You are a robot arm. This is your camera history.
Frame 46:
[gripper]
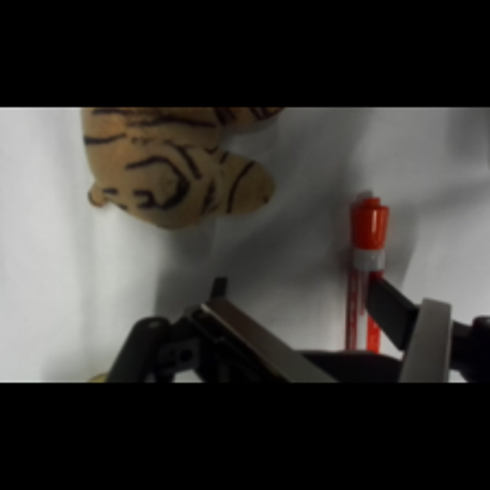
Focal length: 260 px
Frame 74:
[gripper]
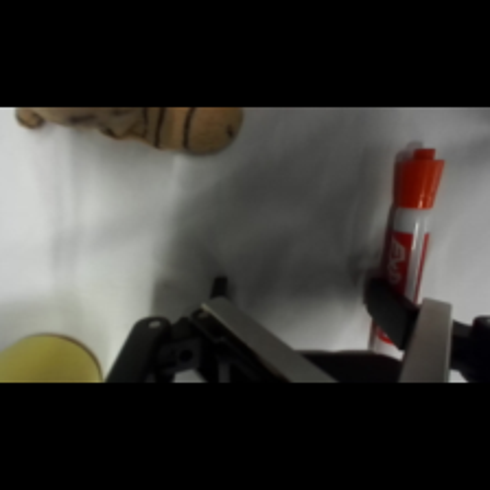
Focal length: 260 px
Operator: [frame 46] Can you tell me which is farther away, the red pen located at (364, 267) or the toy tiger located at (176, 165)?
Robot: The red pen
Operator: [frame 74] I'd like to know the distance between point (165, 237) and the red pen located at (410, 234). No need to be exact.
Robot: 0.13 m
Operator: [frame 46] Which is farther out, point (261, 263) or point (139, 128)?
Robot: Point (261, 263)
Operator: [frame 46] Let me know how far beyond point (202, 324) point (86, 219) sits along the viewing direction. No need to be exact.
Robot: 0.05 m
